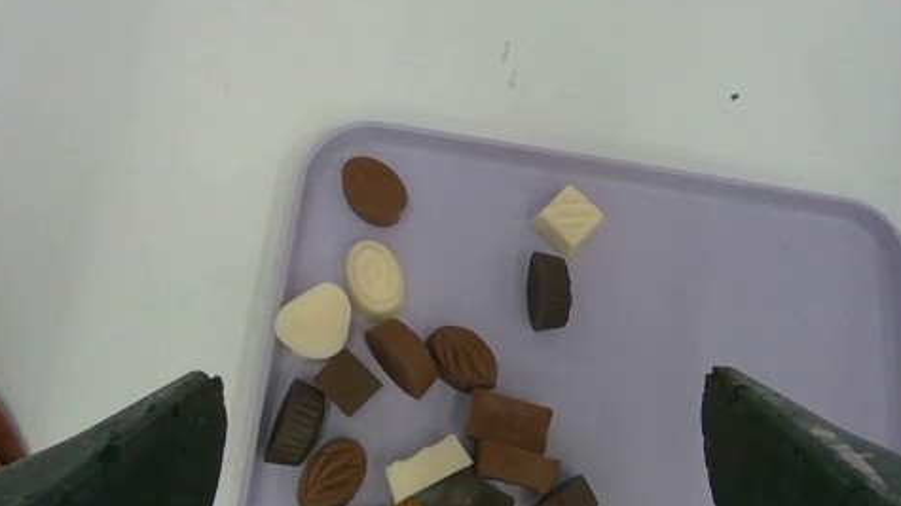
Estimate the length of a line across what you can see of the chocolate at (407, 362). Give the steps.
Physical size: about 3.4 cm
Endpoints: (381, 324), (426, 391)
Apparent size = sqrt((426 - 381)^2 + (391 - 324)^2) = 81 px
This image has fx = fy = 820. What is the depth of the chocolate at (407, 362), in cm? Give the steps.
Depth = focal length * physical size / apparent size = 820 * 3.4 / 81 = 34.4 cm
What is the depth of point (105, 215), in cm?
37.2
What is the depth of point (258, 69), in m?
0.406
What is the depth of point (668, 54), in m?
0.443
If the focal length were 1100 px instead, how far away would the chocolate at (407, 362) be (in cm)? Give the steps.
Depth = focal length * physical size / apparent size = 1100 * 3.4 / 81 = 46.2 cm
